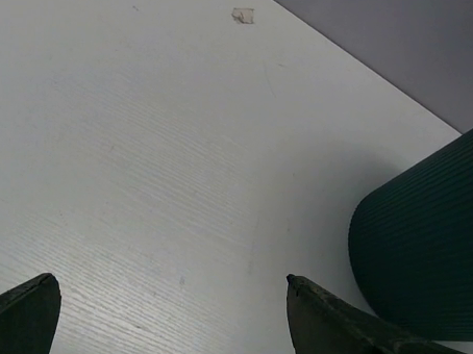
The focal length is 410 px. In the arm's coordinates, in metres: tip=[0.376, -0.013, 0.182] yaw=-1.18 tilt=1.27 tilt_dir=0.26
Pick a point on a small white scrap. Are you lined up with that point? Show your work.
Small white scrap: pixel (243, 16)
Going straight down, the gripper lands at: (90, 336)
Offset right in the picture ≈ 0.133 m
Offset up in the picture ≈ 0.346 m
Picture right, in the arm's axes = (cos(yaw), sin(yaw)) = (cos(-1.18), sin(-1.18)) = (0.381, -0.925)
Picture up, in the arm's axes = (-sin(yaw), cos(yaw)) = (0.925, 0.381)
Move = offset right × picture right + offset up × picture up = 0.133 × (0.381, -0.925) + 0.346 × (0.925, 0.381) = (0.371, 0.009) m
New position = tip + move = (0.376, -0.013) + (0.371, 0.009) = (0.747, -0.004) m
Length of the move = √(0.371² + 0.009²) = 0.371 m
Lined up (within 0.02 m)? 0.371 ≥ 0.02, so no
